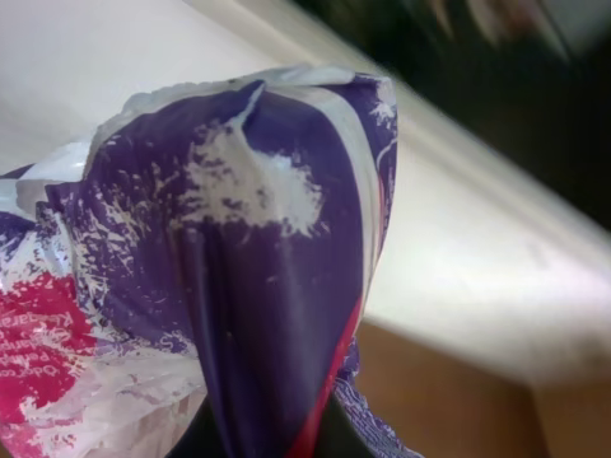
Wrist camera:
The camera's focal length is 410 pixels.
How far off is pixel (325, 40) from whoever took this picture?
It's 16.0 inches away.
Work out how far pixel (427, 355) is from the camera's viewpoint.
36.1 inches from the camera.
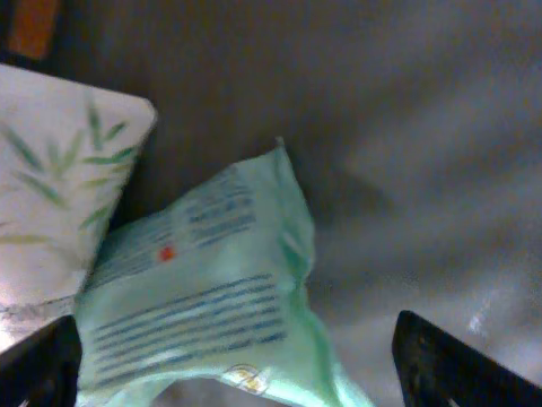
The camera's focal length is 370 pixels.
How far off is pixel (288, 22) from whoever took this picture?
It's 4.6 inches away.
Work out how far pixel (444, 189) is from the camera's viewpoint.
4.6 inches from the camera.
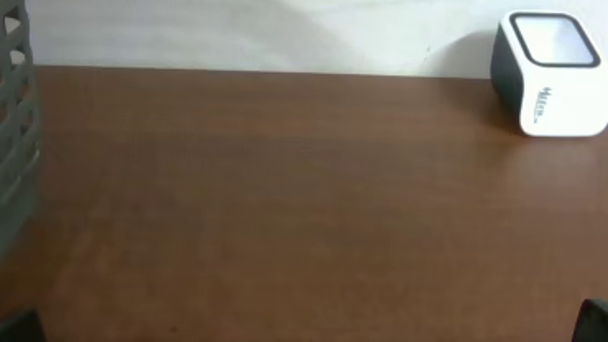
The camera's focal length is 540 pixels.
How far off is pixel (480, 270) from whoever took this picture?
It's 14.0 inches away.
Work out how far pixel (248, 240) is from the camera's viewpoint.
14.7 inches from the camera.
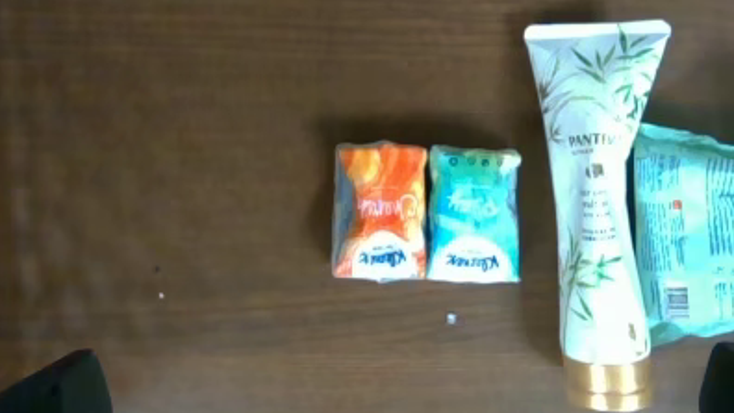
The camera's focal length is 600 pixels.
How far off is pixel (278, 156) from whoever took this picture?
It's 14.1 inches away.
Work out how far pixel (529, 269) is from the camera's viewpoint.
14.2 inches from the camera.
